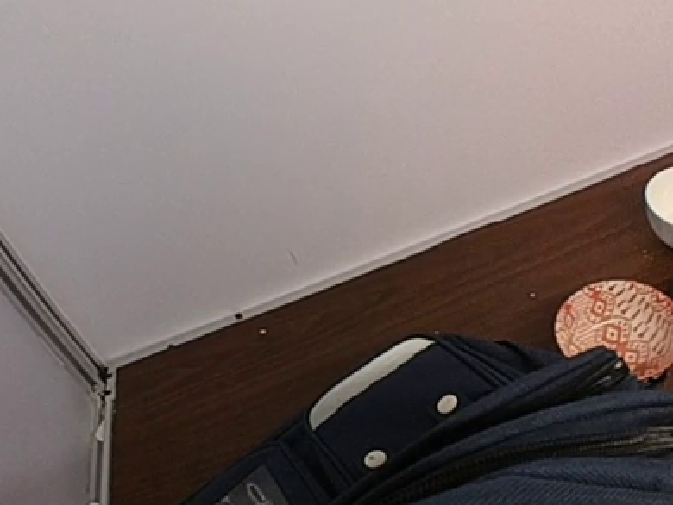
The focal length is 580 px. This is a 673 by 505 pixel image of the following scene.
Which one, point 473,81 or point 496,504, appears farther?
point 473,81

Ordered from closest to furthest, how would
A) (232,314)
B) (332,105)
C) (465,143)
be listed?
(332,105) → (465,143) → (232,314)

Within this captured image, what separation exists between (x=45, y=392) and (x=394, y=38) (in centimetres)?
56.2

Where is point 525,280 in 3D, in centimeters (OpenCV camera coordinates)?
(20.9, 3.0, 62.0)

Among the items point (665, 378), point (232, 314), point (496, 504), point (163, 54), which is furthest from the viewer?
point (232, 314)

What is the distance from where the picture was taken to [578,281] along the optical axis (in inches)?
23.29

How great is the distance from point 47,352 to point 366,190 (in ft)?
1.448

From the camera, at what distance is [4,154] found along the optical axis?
55.0 centimetres

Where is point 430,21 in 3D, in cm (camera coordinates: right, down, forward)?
(10.0, -24.5, 57.9)

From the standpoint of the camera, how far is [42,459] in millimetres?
547

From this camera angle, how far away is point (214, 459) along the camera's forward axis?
55.2cm

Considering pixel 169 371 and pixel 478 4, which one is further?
pixel 169 371

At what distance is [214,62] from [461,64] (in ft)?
0.877

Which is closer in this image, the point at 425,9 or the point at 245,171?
the point at 425,9

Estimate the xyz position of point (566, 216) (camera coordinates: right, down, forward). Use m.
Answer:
(0.284, -0.046, 0.678)

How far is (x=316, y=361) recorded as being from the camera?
61.9 centimetres

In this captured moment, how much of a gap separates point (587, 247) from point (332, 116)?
0.325 m

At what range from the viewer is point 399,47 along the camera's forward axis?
58.9 centimetres

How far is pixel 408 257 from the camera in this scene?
27.88 inches

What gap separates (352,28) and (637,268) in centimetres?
39.8

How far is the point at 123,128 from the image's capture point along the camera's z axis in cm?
57.1

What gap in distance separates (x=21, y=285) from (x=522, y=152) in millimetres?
630

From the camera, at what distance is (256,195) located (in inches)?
25.52
